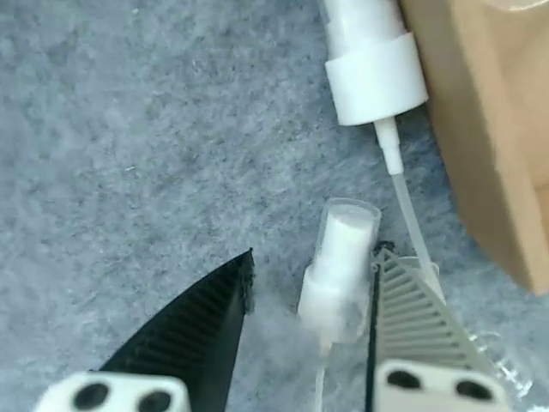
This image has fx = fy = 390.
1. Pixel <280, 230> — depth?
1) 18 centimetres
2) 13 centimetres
2
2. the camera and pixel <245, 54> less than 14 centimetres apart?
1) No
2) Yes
2
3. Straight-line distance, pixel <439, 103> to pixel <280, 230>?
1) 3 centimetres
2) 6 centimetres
2
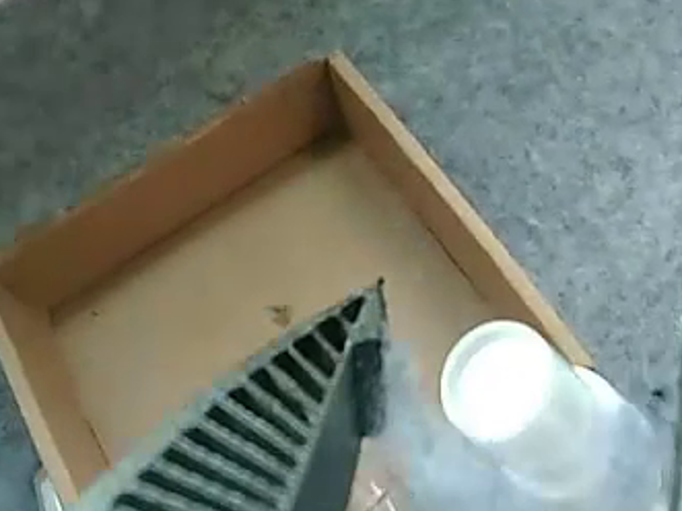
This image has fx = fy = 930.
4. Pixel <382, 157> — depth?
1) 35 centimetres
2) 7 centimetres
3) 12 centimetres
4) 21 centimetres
1
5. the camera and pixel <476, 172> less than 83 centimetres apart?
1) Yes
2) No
1
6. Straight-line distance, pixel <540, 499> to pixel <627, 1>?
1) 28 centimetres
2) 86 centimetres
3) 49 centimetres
1
